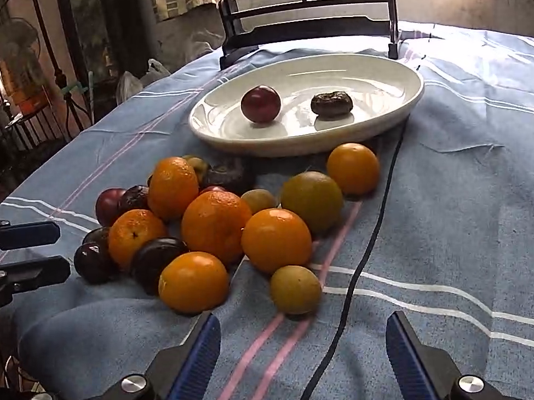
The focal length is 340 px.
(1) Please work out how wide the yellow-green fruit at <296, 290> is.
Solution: Just about 1.0 in.
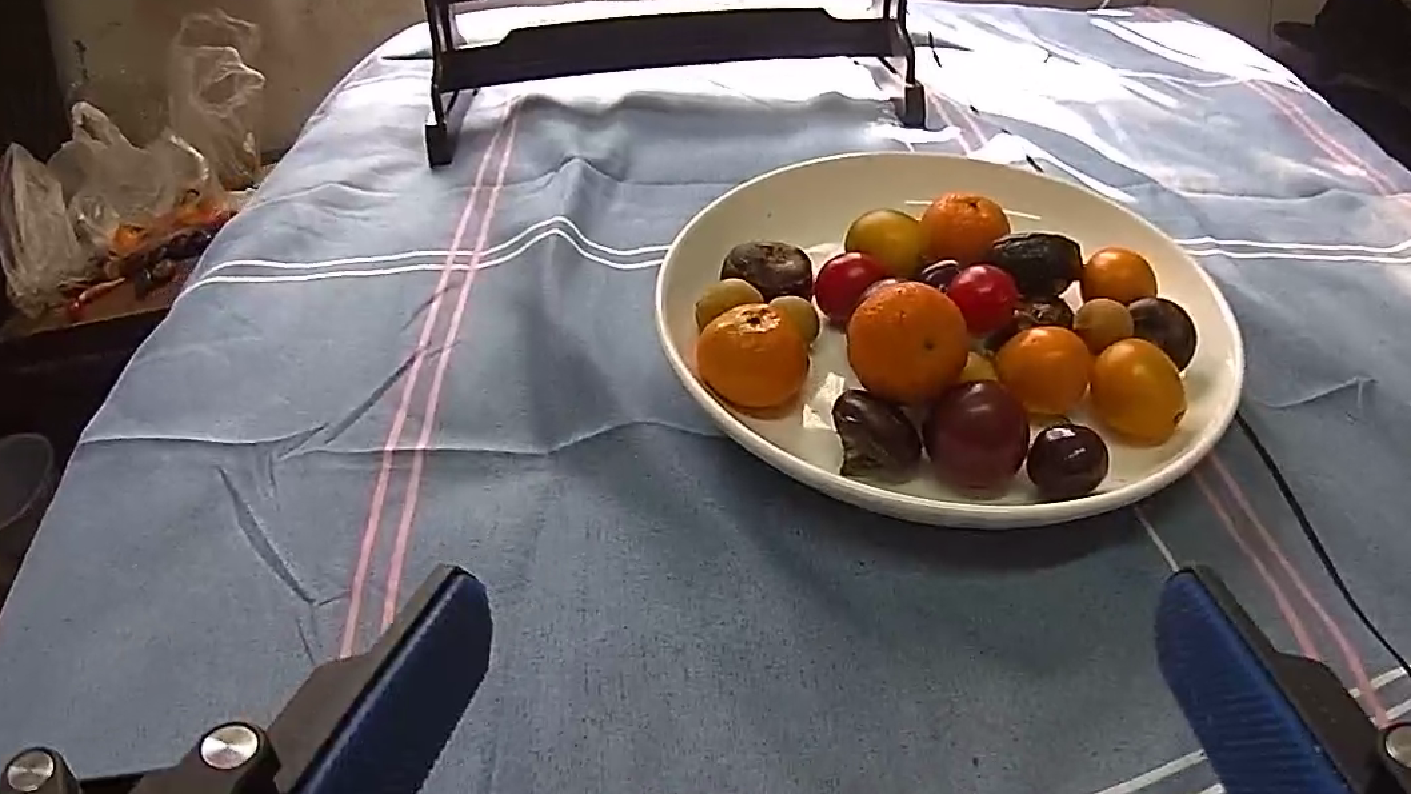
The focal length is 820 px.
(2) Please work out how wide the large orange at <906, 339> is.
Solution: Just about 1.8 in.
